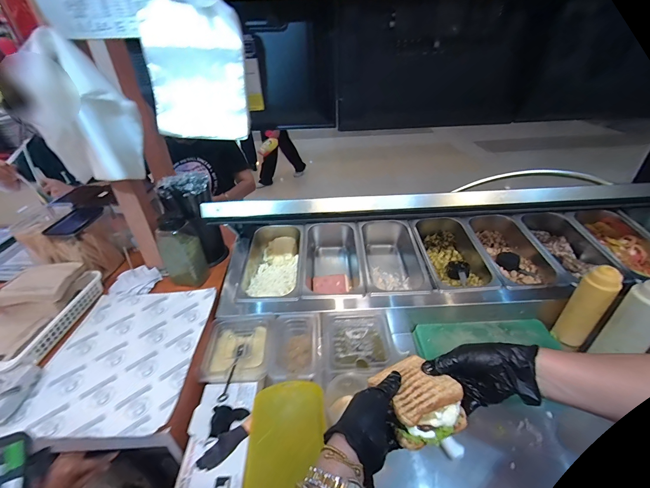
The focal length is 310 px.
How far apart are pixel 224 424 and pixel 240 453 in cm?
6.2

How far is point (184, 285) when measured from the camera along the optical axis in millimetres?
856

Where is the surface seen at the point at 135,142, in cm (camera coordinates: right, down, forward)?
(-44.0, -23.6, 72.1)

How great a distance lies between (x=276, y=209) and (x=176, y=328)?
0.37 metres

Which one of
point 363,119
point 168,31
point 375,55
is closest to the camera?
point 168,31

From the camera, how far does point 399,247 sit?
3.550 feet

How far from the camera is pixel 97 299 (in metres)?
0.82

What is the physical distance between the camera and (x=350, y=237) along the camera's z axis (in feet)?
3.55

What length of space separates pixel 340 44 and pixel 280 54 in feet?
0.43

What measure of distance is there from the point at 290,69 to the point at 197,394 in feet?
2.37

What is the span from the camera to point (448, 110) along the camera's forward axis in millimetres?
942

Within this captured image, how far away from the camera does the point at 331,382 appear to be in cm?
69.9

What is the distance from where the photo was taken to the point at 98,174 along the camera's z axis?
692mm

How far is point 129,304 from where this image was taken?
79.4 centimetres

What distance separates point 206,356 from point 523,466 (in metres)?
0.68

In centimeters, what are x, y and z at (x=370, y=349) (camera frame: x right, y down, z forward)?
(10.3, 23.8, 70.0)

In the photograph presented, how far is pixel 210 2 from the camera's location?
539 millimetres

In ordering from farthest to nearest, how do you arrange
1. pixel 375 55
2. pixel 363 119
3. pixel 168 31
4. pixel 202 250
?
pixel 202 250
pixel 363 119
pixel 375 55
pixel 168 31

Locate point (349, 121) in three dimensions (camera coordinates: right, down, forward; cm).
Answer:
(6.0, -30.6, 77.4)

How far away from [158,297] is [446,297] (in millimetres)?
758

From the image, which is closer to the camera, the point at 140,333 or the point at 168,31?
the point at 168,31

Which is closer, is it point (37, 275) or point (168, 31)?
point (168, 31)

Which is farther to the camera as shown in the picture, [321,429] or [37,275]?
[37,275]
